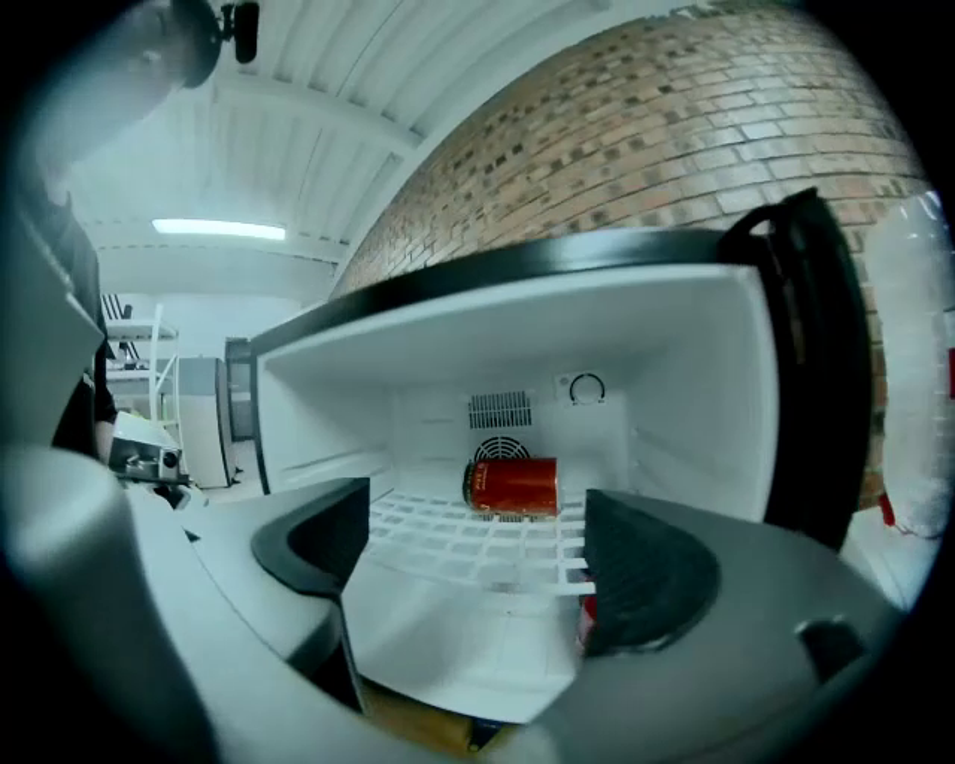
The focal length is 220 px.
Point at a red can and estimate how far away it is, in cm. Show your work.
Position in the image: (511, 484)
Edges: (511, 458), (511, 514)
Apparent size = 514 − 458 = 56 px
Physical size ≈ 6.3 cm
Depth = focal length × physical size ÷ apparent size = 220 × 6.3 ÷ 56 = 24.8 cm
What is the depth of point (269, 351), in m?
0.17
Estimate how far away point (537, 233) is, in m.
0.59
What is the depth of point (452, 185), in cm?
84.8
